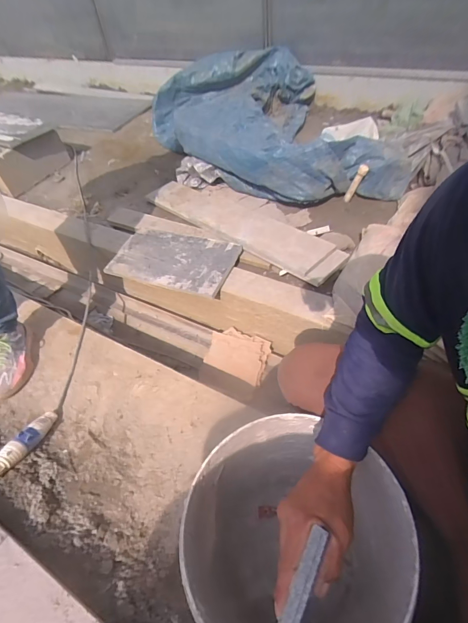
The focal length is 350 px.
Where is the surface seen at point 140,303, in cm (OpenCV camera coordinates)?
(-38.1, -3.2, 142.1)

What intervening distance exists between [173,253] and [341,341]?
0.64m

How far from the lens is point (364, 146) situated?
1325 millimetres

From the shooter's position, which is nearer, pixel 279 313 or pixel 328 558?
pixel 328 558

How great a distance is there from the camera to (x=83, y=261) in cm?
149.5

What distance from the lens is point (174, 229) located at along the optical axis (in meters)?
1.36

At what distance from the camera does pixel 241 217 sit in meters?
1.32

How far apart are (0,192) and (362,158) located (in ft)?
5.31

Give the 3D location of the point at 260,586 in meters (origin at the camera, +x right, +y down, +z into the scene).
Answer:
(0.051, 0.522, 0.659)

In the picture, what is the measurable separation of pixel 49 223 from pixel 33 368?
2.408 feet

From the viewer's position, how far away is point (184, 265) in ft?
3.88

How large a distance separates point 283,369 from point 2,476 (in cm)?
68.2

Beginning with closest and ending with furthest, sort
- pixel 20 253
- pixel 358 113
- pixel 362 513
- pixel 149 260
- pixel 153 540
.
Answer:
1. pixel 362 513
2. pixel 153 540
3. pixel 149 260
4. pixel 20 253
5. pixel 358 113

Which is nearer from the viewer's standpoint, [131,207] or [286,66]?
[131,207]

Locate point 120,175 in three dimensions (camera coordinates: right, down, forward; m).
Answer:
(-0.550, -0.660, 1.684)

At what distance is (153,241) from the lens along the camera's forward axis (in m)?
1.28

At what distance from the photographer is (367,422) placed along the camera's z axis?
452 mm

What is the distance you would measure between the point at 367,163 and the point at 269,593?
4.361 feet

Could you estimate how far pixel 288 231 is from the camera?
1228 millimetres

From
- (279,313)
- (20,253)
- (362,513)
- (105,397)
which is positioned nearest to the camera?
(362,513)

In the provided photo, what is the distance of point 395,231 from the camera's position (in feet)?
3.62

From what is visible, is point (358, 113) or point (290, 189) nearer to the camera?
point (290, 189)

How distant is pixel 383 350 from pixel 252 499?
46.2 cm
